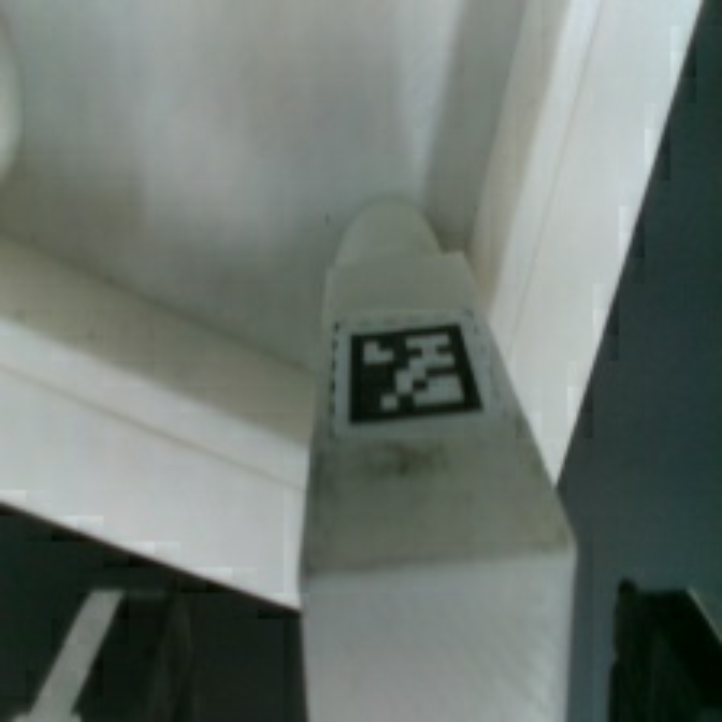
1. The surface at column 585, row 585 is how far from the camera?
Estimated at 6.9 inches.
2. Measure the straight-line distance from the surface at column 556, row 546 to the surface at column 597, row 427.
roughly 4.5 inches
3. From the surface at column 262, row 259, how far is the surface at column 53, row 449?
Approximately 2.2 inches.
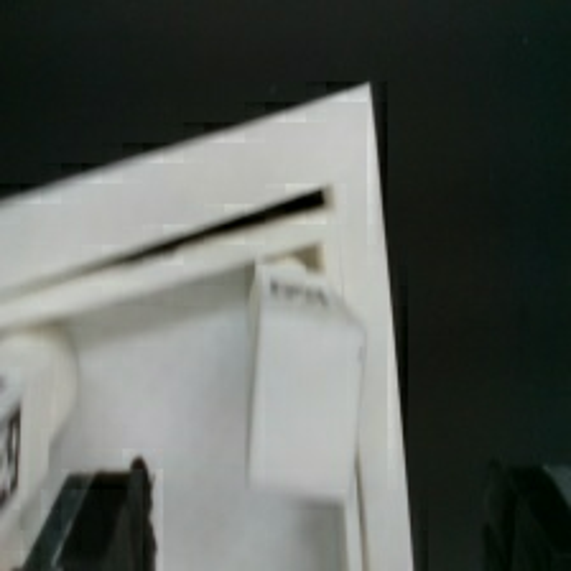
4. The surface at column 322, row 47 is how far from the camera?
Estimated at 7.6 inches.
5. Measure the straight-line distance from the surface at column 480, row 296 to the surface at column 477, row 39.
roughly 2.9 inches
6. From the surface at column 449, row 225, how far is the surface at column 322, row 47?
Approximately 3.2 inches.
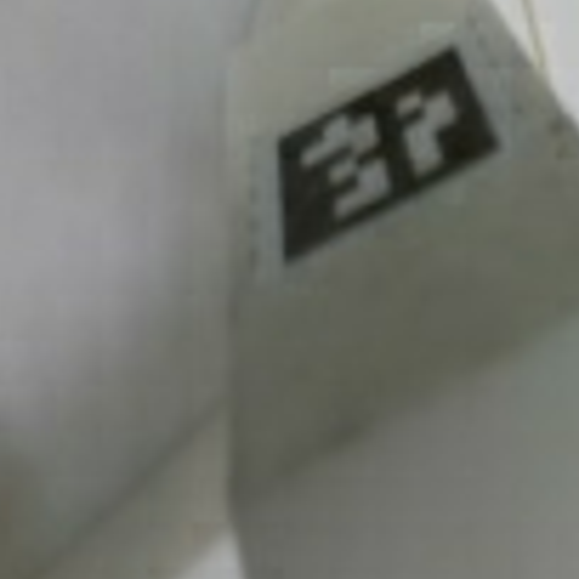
7. The surface at column 144, row 462 is how far from the camera?
Estimated at 6.6 inches.
8. Measure the straight-line distance from the surface at column 76, row 366 to the surface at column 99, row 212.
roughly 0.6 inches
9. From the surface at column 161, row 212, how far is the surface at column 144, row 462?
Approximately 1.1 inches.
